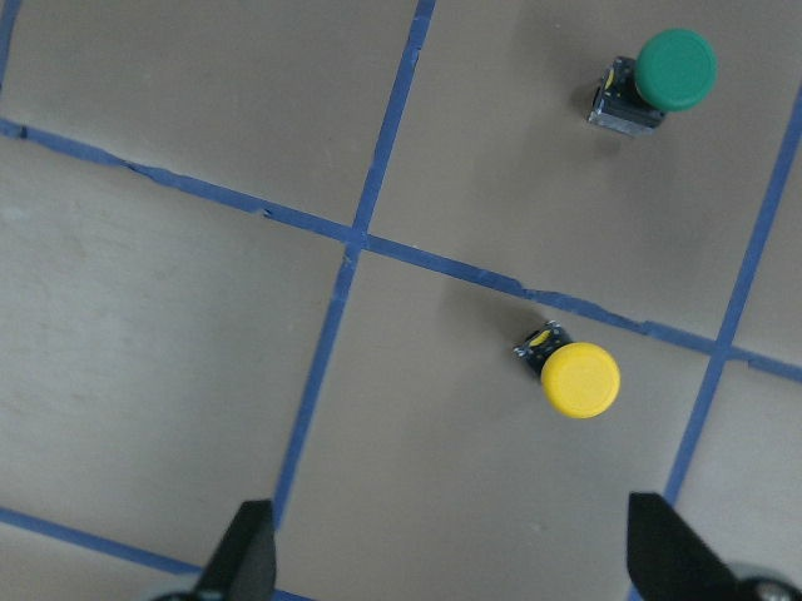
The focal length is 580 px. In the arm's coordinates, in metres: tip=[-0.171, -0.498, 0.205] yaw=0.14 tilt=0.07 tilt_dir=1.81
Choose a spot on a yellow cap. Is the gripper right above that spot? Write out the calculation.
Yellow cap: at (580, 376)
Spot straight below the gripper: (426, 384)
Offset right in the image: about 0.075 m
Offset up in the image: about 0.017 m
Image right, in the arm's axes = (cos(yaw), sin(yaw)) = (cos(0.14), sin(0.14)) = (0.990, 0.140)
Image up, in the arm's axes = (-sin(yaw), cos(yaw)) = (-0.140, 0.990)
Move = offset right * image right + offset up * image up = 0.075 * (0.990, 0.140) + 0.017 * (-0.140, 0.990) = (0.072, 0.027) m
Target = tip + move = (-0.171, -0.498) + (0.072, 0.027) = (-0.099, -0.471) m
Length of the move = sqrt(0.072^2 + 0.027^2) = 0.077 m
Lined up (within 0.02 m)? 0.077 >= 0.02, so no
